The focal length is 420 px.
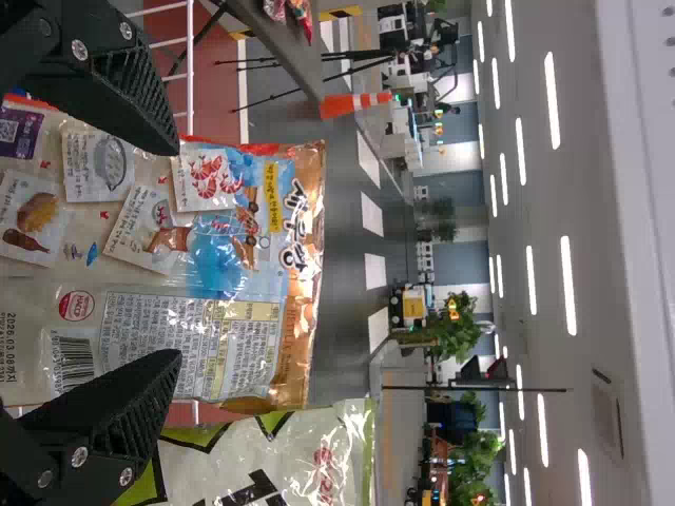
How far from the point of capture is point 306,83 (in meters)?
1.475

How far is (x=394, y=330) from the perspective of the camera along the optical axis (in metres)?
8.107

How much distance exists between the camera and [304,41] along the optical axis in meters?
1.446

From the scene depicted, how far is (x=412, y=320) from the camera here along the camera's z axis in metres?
8.187

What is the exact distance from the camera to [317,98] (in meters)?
1.623

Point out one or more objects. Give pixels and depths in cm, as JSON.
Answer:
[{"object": "orange cone", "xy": [352, 103], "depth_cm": 409.9}]

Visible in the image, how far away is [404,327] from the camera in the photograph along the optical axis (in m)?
8.188
